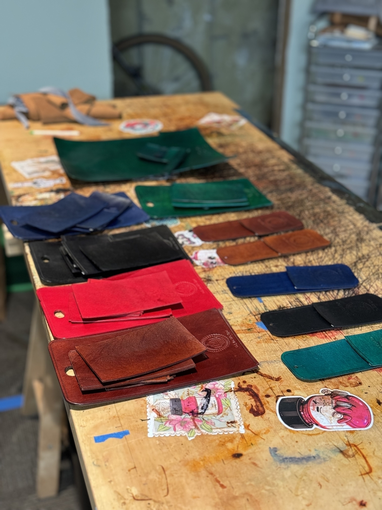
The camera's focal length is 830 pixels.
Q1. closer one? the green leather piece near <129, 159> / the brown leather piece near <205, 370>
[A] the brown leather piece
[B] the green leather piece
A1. A

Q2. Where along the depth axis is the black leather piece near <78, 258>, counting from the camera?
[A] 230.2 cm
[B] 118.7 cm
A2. B

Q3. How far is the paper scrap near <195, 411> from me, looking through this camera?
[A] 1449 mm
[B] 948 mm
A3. B

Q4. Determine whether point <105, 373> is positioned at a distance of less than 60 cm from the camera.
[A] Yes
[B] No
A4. B

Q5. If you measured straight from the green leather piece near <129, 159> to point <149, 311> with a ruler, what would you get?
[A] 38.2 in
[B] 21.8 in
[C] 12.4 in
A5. B

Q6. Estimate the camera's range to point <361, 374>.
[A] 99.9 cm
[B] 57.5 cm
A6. A

